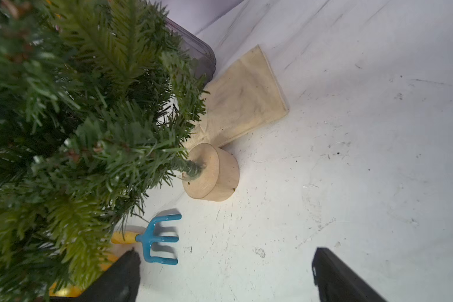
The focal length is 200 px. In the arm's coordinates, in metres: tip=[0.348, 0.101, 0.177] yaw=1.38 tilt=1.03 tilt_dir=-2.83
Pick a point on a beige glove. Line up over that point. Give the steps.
Beige glove: pixel (244, 97)
Spot straight below the gripper: (320, 247)
Error right in the image: about -0.081 m
Error up in the image: about 0.208 m
Image right, in the arm's axes = (cos(yaw), sin(yaw)) = (cos(1.38), sin(1.38)) = (0.190, 0.982)
Image up, in the arm's axes = (-sin(yaw), cos(yaw)) = (-0.982, 0.190)
Move = error right * image right + error up * image up = -0.081 * (0.190, 0.982) + 0.208 * (-0.982, 0.190) = (-0.220, -0.040) m
Goal = tip + move = (0.348, 0.101) + (-0.220, -0.040) = (0.128, 0.061) m
Distance to move = sqrt((-0.220)^2 + (-0.040)^2) = 0.224 m
Lined up before moving (within 0.02 m)? 0.224 >= 0.02, so no
